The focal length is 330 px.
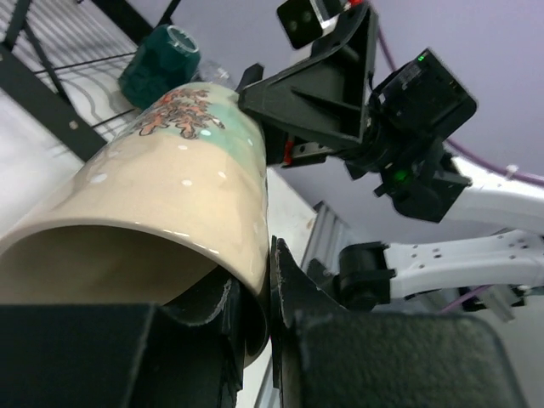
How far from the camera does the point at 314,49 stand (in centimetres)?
26.2

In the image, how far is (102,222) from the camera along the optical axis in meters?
0.09

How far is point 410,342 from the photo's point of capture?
0.03 meters

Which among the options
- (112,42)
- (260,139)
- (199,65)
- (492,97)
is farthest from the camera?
(492,97)

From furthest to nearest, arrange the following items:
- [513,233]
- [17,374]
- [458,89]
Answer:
[513,233], [458,89], [17,374]

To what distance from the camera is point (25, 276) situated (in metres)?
0.11

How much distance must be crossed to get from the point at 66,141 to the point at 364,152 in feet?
1.05

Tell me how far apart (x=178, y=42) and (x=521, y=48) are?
55.3cm

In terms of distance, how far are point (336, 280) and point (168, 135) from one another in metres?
0.42

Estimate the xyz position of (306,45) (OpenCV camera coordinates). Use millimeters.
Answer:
(27, -148, 303)

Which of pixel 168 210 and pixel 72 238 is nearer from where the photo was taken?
pixel 168 210

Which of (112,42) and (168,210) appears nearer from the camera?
(168,210)

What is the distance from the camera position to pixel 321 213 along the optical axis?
0.76 m

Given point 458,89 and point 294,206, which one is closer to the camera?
point 458,89

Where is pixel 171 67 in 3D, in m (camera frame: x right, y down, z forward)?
(-0.142, -0.186, 0.441)

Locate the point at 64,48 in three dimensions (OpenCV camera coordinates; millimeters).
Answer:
(-308, -229, 473)

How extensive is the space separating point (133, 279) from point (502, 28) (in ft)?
2.22

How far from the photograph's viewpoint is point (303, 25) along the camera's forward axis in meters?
0.29

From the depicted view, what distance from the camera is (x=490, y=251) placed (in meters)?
0.42

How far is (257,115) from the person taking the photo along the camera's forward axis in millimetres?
186

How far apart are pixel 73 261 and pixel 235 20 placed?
2.096ft

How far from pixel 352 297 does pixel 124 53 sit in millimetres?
541

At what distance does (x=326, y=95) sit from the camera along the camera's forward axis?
216 mm
